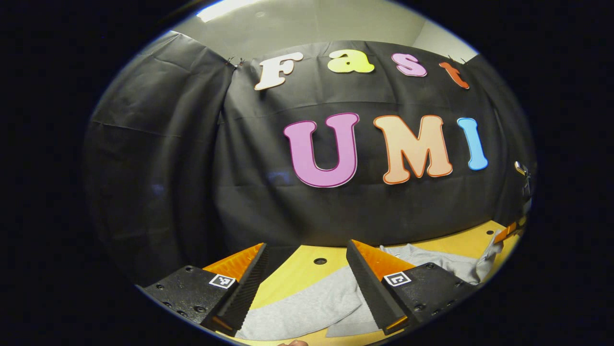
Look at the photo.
depth of the surface at (x=275, y=182): 66.5 cm
the surface at (x=213, y=110) distance to camera: 62.8 cm
distance camera to the surface at (x=361, y=146): 56.6 cm
the surface at (x=328, y=269) depth: 43.9 cm
estimated depth of the surface at (x=310, y=245): 64.8 cm
measured depth of the surface at (x=288, y=104): 64.9 cm
camera-to-surface at (x=355, y=202) distance: 58.0 cm
